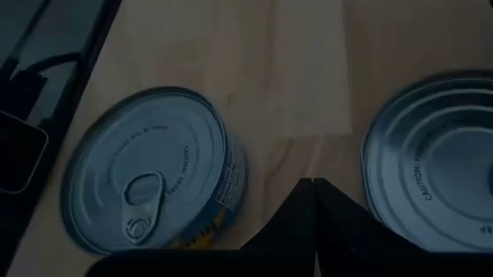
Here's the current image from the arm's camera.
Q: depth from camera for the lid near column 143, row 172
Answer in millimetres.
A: 135
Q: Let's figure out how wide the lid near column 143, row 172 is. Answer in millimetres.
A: 84
